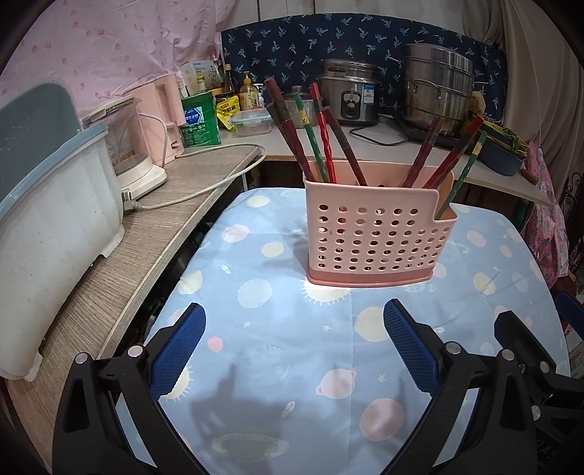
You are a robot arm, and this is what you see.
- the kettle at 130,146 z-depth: 41.1 centimetres
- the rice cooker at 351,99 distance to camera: 66.0 centimetres
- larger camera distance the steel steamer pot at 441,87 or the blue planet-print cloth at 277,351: the steel steamer pot
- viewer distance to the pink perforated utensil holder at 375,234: 22.9 centimetres
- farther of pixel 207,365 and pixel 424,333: pixel 207,365
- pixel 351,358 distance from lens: 21.1 centimetres
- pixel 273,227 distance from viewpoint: 38.4 centimetres
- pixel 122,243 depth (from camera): 28.3 centimetres
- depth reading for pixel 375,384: 18.4 centimetres
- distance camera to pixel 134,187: 36.9 centimetres
